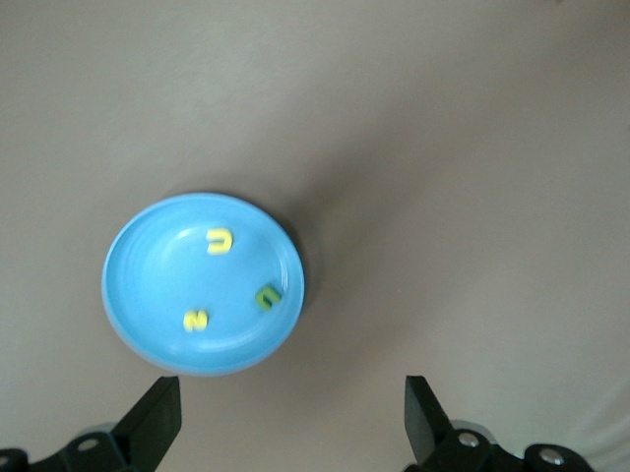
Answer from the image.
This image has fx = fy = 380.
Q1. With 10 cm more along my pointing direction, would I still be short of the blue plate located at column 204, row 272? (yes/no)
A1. Yes.

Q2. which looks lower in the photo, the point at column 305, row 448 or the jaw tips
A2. The point at column 305, row 448.

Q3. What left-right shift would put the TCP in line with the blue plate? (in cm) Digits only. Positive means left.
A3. 10.9

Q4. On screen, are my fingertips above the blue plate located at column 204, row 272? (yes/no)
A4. No.

